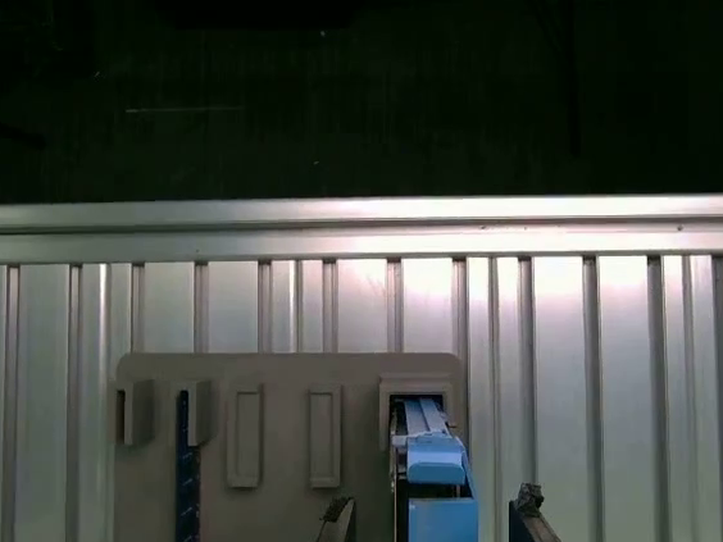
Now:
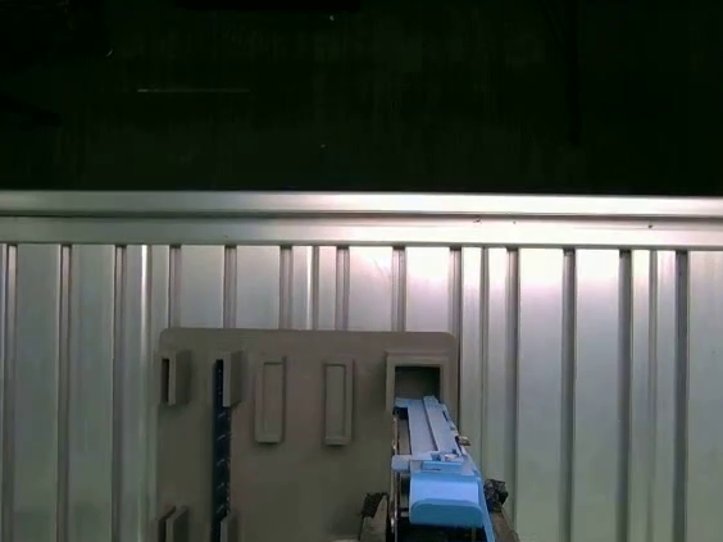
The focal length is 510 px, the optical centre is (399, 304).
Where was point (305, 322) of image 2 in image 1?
[288, 346]
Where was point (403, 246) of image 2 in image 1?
[398, 258]
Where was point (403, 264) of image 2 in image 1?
[399, 279]
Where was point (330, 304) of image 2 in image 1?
[316, 326]
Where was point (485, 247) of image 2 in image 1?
[493, 257]
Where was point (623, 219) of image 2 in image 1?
[649, 221]
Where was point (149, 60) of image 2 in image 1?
[137, 81]
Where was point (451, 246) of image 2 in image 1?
[454, 257]
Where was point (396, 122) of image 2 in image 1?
[391, 136]
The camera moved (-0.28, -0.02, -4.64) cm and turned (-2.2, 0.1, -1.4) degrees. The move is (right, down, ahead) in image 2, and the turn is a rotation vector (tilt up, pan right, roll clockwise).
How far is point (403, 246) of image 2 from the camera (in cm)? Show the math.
In image 1: (398, 258)
Lens distortion: small
With the camera's turn undone = (398, 258) rotated by (2.2, -0.1, 1.4) degrees = (398, 238)
Parallax in y = 238 - 246 = -8 px, too small to triangulate
Depth: about 35.6 cm
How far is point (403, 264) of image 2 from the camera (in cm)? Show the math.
In image 1: (399, 279)
Lens distortion: small
With the camera's turn undone = (399, 279) rotated by (2.2, -0.1, 1.4) degrees = (399, 259)
Parallax in y = 259 - 264 = -5 px, too small to triangulate
Depth: about 35.6 cm
